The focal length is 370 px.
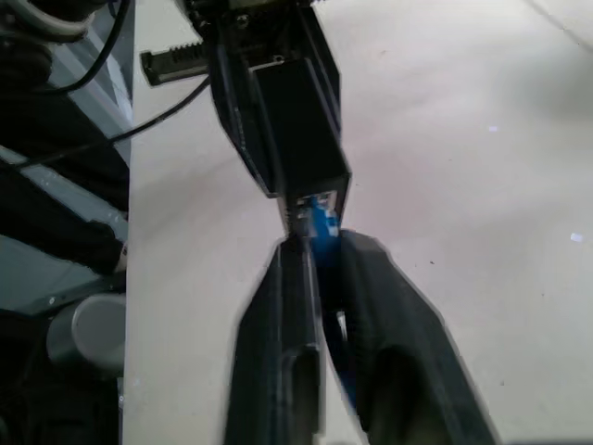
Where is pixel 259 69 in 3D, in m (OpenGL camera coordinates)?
(-0.009, 0.045, -0.108)

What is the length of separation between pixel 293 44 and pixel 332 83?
0.026m

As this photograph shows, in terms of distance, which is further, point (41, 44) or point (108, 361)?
point (108, 361)

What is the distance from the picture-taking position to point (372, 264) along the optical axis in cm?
7.6

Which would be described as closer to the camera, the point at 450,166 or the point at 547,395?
the point at 547,395

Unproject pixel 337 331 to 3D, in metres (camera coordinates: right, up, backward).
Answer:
(0.010, -0.024, -0.082)

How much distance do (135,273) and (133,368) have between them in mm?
68

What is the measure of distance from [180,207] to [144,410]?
0.463 ft

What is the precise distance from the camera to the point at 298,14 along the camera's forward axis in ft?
0.425

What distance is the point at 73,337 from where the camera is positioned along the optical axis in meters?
0.360

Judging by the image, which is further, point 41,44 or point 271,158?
point 41,44

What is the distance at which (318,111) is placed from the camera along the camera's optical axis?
105 mm

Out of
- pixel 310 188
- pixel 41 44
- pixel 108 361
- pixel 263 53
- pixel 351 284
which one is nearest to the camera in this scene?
pixel 351 284

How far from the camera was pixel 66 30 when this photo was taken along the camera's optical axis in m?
0.226

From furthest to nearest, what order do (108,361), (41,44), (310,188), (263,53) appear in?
(108,361)
(41,44)
(263,53)
(310,188)

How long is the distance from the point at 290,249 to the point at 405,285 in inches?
1.04

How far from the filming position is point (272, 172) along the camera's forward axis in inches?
4.19

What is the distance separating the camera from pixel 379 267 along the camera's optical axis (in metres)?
0.075

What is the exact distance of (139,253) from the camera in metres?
0.273

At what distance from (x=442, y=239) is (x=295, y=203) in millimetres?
151

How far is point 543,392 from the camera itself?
171 mm

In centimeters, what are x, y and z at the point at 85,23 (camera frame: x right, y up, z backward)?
(-13.2, 12.7, -23.2)

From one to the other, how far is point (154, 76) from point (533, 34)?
0.310 m
